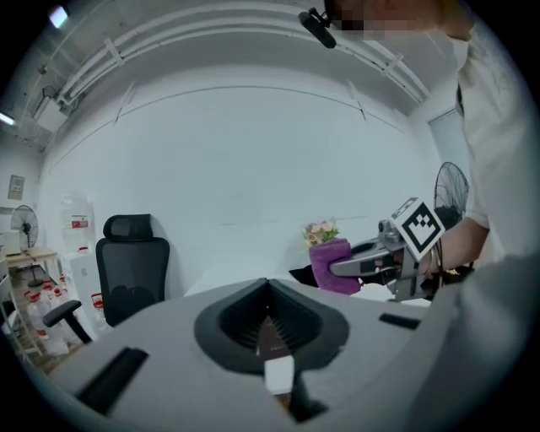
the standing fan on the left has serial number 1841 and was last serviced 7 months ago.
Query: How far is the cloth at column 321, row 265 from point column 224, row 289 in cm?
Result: Going straight from the cloth at column 321, row 265 to point column 224, row 289 covers 17.1 cm.
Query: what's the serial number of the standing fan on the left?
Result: 1841
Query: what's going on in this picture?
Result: a wide fisheye view of a white-walled room where someone on the right is using a gripper with a black and white marker on it to hold something purple, with an office chair and fans around.
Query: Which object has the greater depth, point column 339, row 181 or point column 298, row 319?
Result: Of point column 339, row 181 and point column 298, row 319, the camera is farther from point column 339, row 181.
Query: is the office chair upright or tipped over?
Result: upright
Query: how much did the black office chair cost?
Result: can't tell the price of the chair from a photo.
